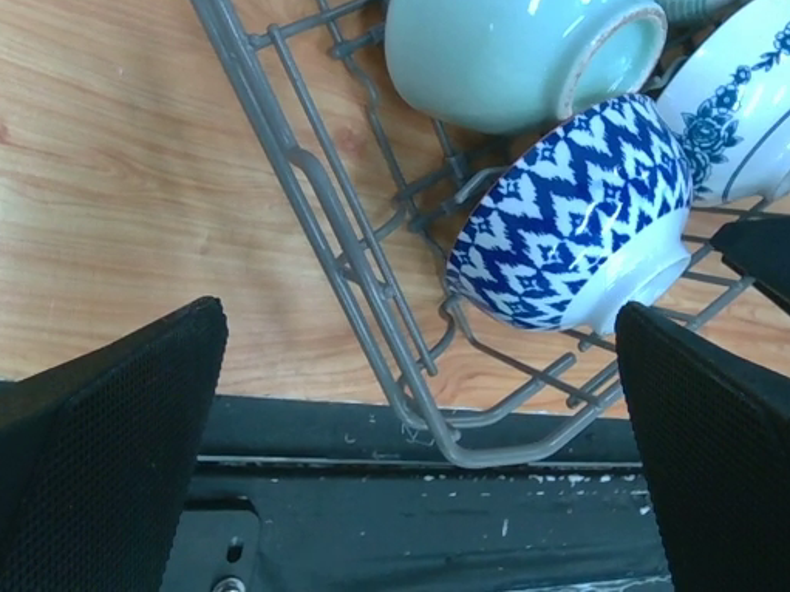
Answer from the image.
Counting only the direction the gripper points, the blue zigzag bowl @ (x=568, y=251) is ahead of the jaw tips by 6 centimetres.
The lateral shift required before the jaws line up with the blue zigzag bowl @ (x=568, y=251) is 5 centimetres to the right.
